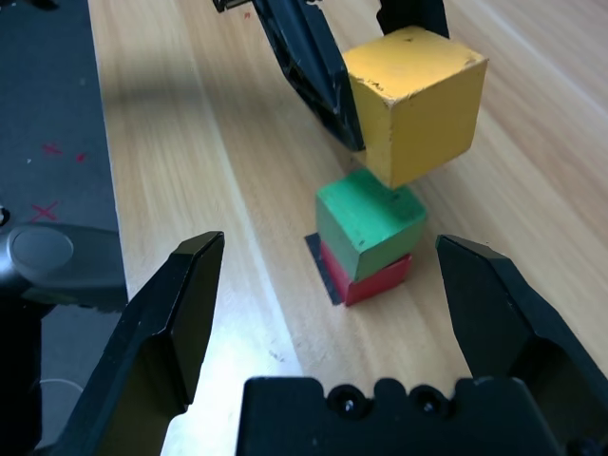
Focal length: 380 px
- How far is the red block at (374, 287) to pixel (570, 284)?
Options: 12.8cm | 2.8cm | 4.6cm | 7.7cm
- 12.8cm
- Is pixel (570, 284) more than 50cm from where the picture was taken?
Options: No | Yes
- No
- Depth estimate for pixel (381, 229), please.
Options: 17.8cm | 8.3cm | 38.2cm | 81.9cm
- 17.8cm
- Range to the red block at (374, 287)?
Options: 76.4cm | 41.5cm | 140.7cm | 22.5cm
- 22.5cm
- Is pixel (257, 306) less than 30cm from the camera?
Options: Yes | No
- Yes
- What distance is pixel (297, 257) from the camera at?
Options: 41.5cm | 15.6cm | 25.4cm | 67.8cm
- 25.4cm
